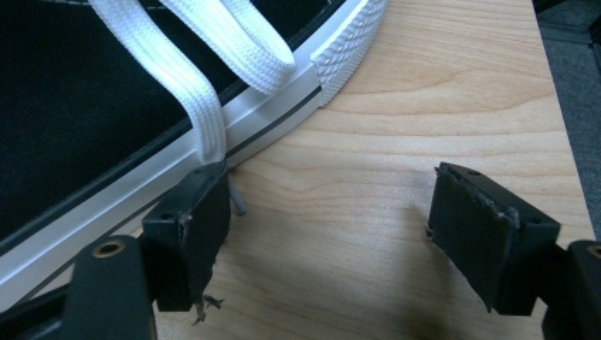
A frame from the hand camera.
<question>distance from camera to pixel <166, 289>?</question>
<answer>Its depth is about 6.6 cm.</answer>
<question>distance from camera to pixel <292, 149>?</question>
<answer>Its depth is about 12.0 cm.</answer>
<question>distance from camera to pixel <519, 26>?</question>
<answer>Its depth is about 15.4 cm.</answer>
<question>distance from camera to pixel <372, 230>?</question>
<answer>Its depth is about 10.5 cm.</answer>
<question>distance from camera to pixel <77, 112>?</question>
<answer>Its depth is about 7.6 cm.</answer>
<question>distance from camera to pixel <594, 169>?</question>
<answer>Its depth is about 84.9 cm.</answer>
